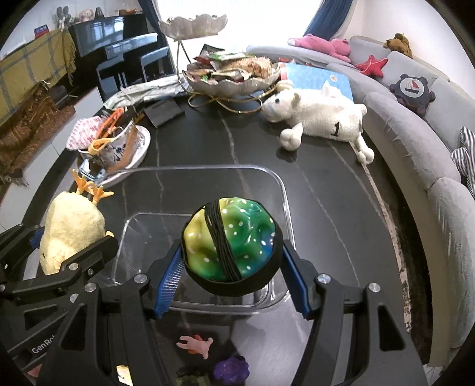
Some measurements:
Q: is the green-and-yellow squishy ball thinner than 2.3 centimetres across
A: No.
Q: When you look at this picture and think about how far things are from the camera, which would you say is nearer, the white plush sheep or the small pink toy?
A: The small pink toy.
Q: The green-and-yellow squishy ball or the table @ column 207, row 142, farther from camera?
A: The table.
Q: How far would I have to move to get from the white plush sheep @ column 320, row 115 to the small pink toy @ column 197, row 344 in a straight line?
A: 46.7 centimetres.
